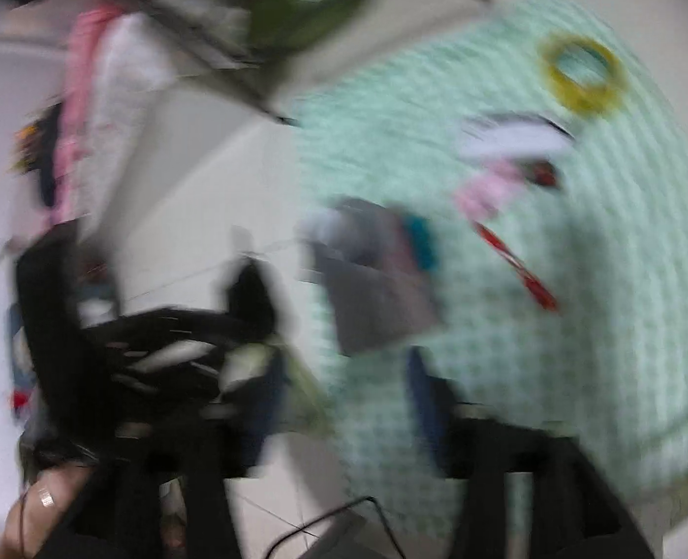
The z-distance from the camera to point 489,483 is 5.5 cm.
The segment joining point 575,155 and point 175,296 has a length of 103.0 cm.
Out of point 575,155 and point 175,296, closest to the camera is point 575,155.
Of point 558,288 and point 142,144, the one farther from the camera is point 142,144.
The estimated depth of point 597,193 from the camera is 25.3 cm.
The camera sees point 524,213 at a depth of 31.2 cm.
